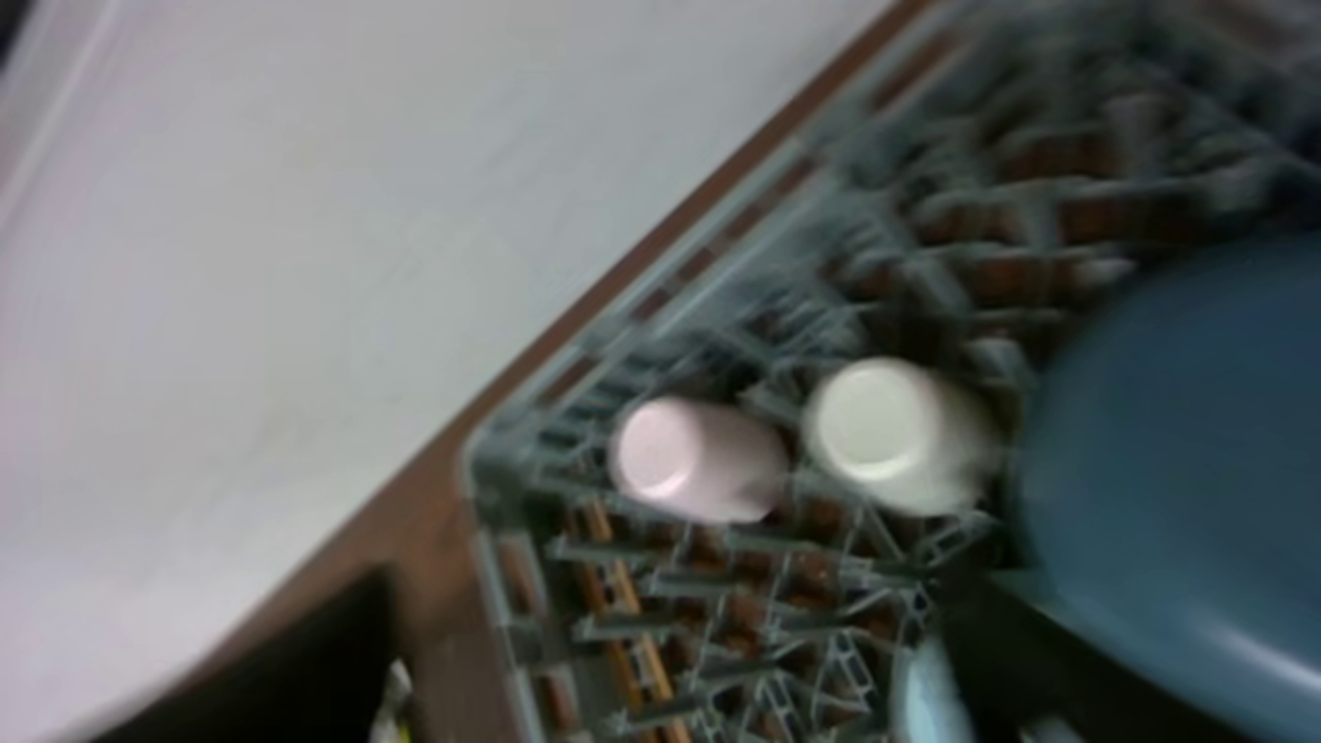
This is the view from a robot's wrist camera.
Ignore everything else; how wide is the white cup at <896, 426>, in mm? 60
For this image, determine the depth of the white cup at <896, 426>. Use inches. 11.3
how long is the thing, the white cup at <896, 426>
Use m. 0.090
